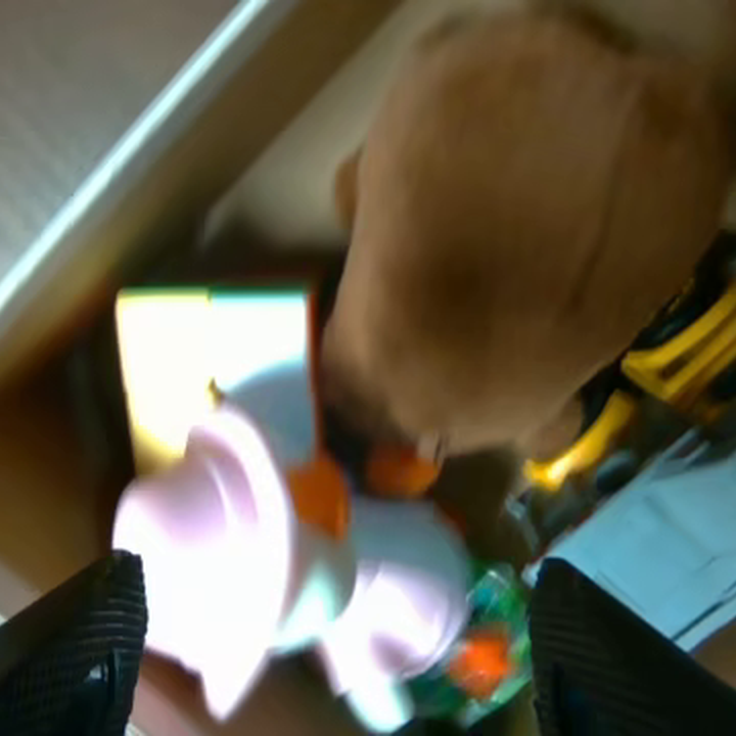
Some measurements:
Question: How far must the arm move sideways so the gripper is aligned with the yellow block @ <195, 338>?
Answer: Left by 3.5 cm

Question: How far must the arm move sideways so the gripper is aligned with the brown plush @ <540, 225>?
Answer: Right by 4.0 cm

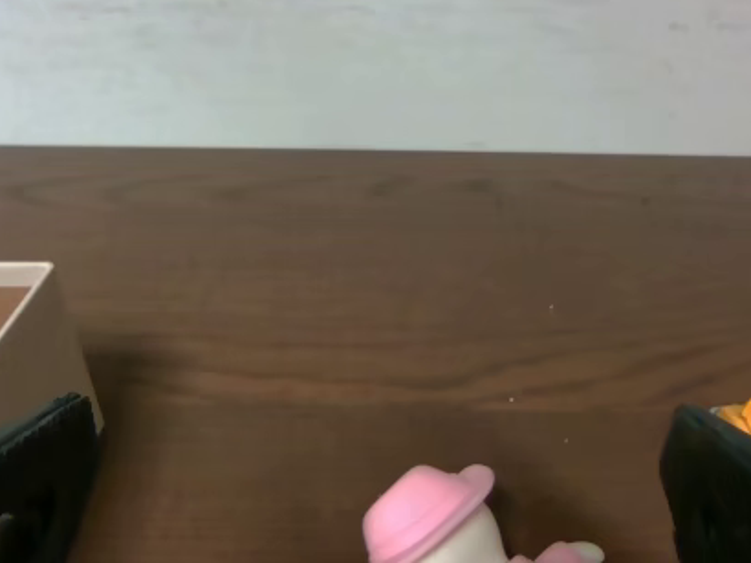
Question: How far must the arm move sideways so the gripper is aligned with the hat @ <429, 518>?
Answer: Right by 2.1 cm

